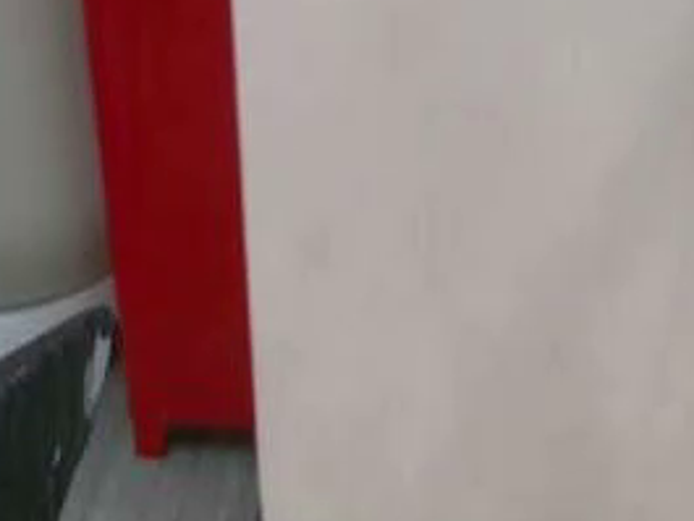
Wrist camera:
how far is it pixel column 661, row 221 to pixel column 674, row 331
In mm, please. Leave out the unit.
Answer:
75
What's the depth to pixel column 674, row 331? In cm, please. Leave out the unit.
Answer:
66.6
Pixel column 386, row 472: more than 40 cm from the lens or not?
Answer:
yes
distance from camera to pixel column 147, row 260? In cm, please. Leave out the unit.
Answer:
84.3
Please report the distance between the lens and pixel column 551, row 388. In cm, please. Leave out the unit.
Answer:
69.7
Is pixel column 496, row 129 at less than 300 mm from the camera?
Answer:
no
